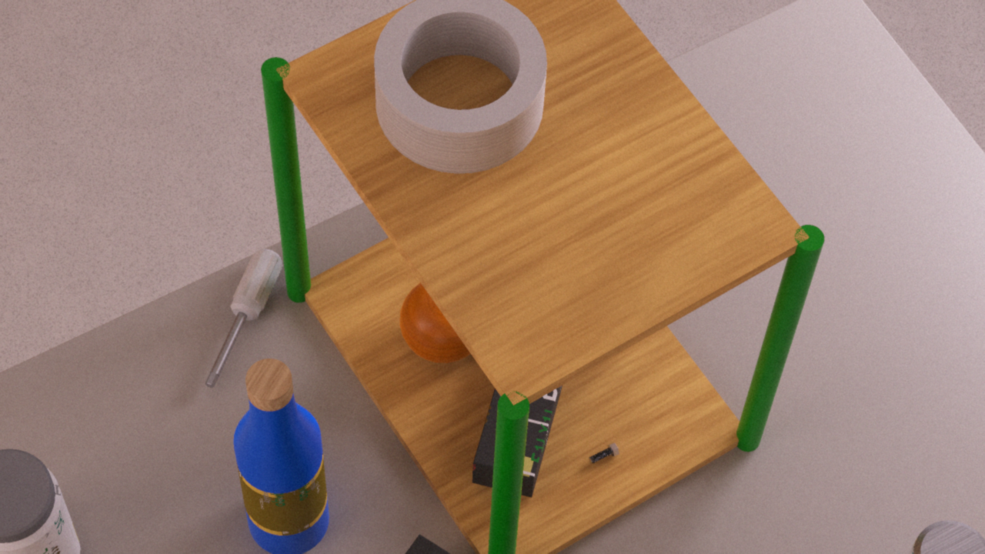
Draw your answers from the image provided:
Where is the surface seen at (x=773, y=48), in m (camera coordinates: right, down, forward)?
(0.237, -0.193, 1.814)

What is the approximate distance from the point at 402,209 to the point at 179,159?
5.020 ft

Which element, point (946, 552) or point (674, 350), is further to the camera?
point (674, 350)

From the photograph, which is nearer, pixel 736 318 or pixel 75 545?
pixel 75 545

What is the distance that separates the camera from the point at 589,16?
144.9 cm

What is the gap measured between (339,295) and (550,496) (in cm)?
23.3

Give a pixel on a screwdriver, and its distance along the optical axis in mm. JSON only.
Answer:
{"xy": [248, 301], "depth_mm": 1656}

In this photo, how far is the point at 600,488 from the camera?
5.249ft

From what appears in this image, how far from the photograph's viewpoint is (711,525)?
1600 millimetres

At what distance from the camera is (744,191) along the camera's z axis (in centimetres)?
138.4

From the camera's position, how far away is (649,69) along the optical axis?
4.689 ft

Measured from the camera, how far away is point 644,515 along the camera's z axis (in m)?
1.602

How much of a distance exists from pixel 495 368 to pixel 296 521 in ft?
0.911

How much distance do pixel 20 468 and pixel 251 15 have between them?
5.168 feet

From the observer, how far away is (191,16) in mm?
2969

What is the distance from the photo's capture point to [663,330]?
5.468ft

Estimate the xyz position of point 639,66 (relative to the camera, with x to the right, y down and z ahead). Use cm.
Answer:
(9.8, -14.0, 143.0)

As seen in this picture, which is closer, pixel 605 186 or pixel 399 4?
pixel 605 186

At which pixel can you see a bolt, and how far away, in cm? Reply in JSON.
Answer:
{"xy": [605, 453], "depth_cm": 160.6}
